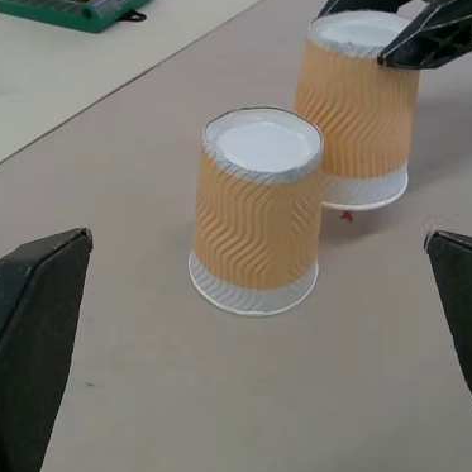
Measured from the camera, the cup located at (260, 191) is 0.213 m away.
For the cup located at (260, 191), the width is 0.059 m.
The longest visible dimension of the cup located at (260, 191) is 0.103 m.
